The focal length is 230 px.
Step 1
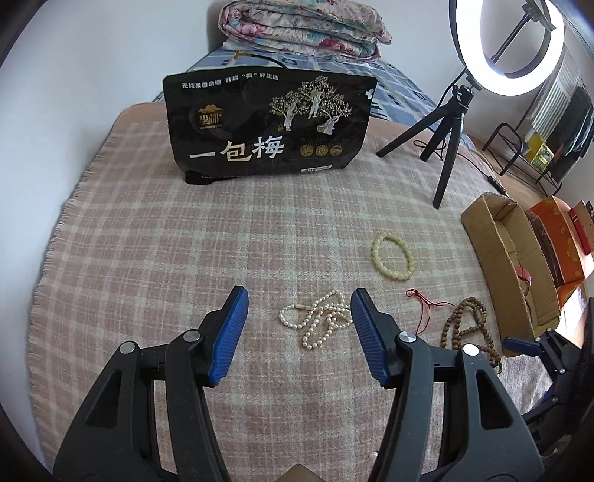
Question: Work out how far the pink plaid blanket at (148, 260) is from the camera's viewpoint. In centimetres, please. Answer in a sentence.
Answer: The photo places the pink plaid blanket at (148, 260) at a depth of 19.9 centimetres.

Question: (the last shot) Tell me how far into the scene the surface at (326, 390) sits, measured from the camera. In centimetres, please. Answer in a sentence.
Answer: The surface at (326, 390) has a depth from the camera of 16.4 centimetres.

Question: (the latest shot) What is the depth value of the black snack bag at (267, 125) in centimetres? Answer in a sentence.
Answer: Looking through the camera, the black snack bag at (267, 125) is about 23.3 centimetres away.

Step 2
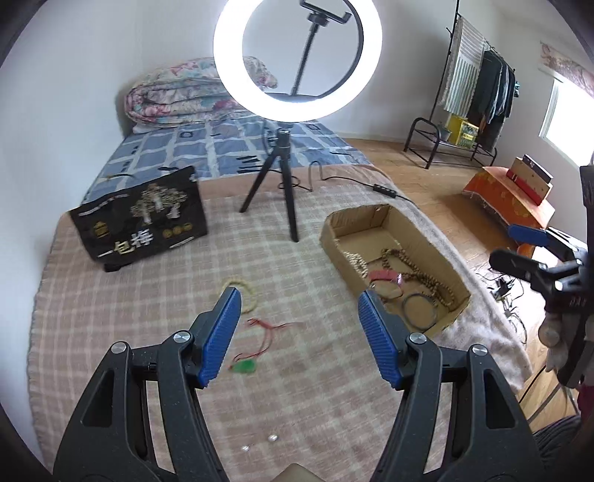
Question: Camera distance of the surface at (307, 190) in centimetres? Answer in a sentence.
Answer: Seen from the camera, the surface at (307, 190) lies at a depth of 55.9 centimetres.

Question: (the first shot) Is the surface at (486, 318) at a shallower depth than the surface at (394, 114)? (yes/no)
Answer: yes

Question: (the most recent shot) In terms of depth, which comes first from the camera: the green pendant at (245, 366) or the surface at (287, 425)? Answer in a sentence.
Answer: Of the green pendant at (245, 366) and the surface at (287, 425), the one in front from the camera's view is the surface at (287, 425).

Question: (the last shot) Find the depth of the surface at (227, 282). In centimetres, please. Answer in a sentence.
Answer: The photo places the surface at (227, 282) at a depth of 33.9 centimetres.

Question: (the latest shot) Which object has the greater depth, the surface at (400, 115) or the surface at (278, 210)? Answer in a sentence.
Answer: Comparing the surface at (400, 115) with the surface at (278, 210), the object at greater depth is the surface at (400, 115).

